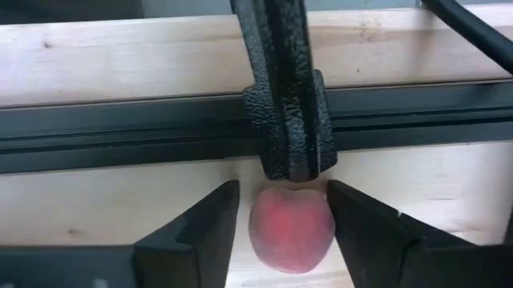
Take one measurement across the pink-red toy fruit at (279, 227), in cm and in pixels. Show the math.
True size ≈ 3.1 cm
Endpoints: (248, 230), (334, 224)
Apparent size = √((334 - 248)² + (230 - 224)²) = 86 px
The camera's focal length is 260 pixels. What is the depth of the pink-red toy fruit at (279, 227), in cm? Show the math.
Depth = focal length × true size / apparent size = 260 × 3.1 / 86 = 9.4 cm
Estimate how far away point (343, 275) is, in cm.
11.6
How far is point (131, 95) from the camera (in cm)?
8.6
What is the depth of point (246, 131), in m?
0.086
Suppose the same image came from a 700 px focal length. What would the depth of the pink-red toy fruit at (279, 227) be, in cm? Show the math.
Depth = focal length × true size / apparent size = 700 × 3.1 / 86 = 25.2 cm
